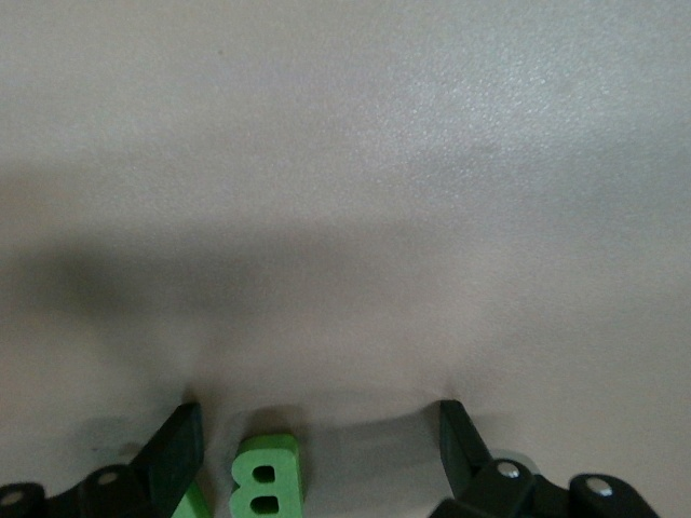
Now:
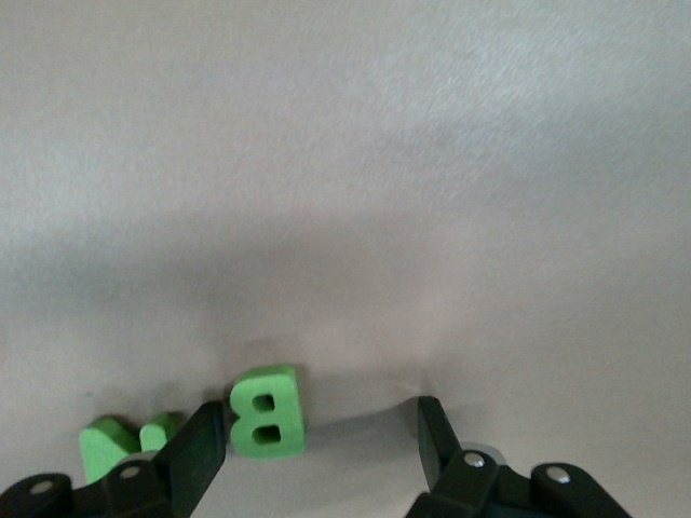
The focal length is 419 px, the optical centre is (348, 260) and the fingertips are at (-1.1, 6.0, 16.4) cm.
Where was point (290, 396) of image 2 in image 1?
[291, 469]
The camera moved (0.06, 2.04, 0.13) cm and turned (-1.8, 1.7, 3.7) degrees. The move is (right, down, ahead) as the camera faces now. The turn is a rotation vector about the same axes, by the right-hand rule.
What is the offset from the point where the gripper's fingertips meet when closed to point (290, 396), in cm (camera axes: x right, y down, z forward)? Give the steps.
Match in image 1: (291, 469)
Lens distortion: small
Corrected for the turn = (291, 469) rotated by (1.8, -1.7, -3.7) degrees = (292, 457)
Parallax in y = 457 - 396 = 61 px
Pixels from centre = 457 - 260 = 197 px
Depth = (focal length · move down - pixels from centre · move ahead) / parallax = (419 · 2.04 - 197 · 0.13) / 61 = (854.76 - 25.61) / 61 = 829.15 / 61 = 13.6 cm
Right of the camera = (x - centre x) · depth / focal length = (290 - 348) · 13.6 / 419 = -1.9 cm
Down from the camera = (y - centre y) · depth / focal length = (396 - 260) · 13.6 / 419 = 4.4 cm
From the fingertips = (right, down, depth) - fingertips = (-1.9, 4.4, 13.6) - (-1.1, 6.0, 16.4) = (-0.8, -1.6, -2.8) cm
Between the fingers? no
